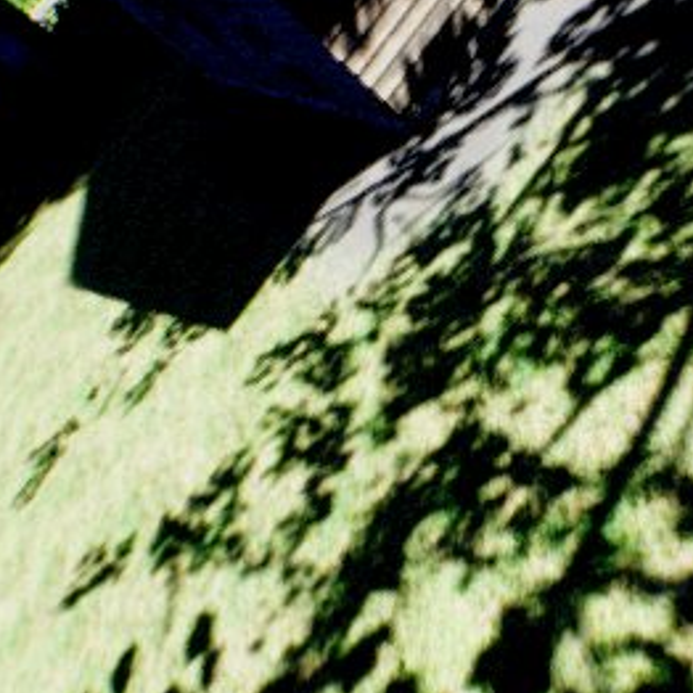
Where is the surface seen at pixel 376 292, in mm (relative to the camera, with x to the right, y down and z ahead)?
(366, -590, 9132)

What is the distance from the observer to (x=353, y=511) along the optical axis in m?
7.53

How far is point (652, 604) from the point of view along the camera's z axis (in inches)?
191

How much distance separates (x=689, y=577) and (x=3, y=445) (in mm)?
13259

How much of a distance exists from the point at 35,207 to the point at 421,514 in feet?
69.3

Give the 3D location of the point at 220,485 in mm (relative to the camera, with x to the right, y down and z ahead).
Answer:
(-1229, 1433, 9498)

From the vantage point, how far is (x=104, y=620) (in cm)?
987

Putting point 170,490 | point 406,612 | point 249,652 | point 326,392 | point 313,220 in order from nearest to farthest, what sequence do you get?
1. point 406,612
2. point 249,652
3. point 326,392
4. point 170,490
5. point 313,220

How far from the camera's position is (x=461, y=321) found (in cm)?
772

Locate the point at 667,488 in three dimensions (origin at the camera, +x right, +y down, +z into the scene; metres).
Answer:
(2.04, 0.90, 5.14)

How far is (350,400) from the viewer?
8.44 meters

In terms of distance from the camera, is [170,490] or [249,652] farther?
[170,490]

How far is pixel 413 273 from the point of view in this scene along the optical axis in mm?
8762

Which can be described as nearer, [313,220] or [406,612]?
[406,612]

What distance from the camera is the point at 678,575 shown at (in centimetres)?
481

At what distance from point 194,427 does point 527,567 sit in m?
5.81

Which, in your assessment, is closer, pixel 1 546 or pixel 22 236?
pixel 1 546

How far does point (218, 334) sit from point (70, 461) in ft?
10.2

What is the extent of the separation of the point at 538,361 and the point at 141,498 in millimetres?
5830

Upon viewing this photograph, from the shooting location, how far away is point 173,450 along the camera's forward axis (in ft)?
35.4

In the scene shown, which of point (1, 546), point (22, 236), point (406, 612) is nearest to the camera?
point (406, 612)

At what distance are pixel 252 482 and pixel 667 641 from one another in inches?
202

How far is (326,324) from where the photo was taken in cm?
960
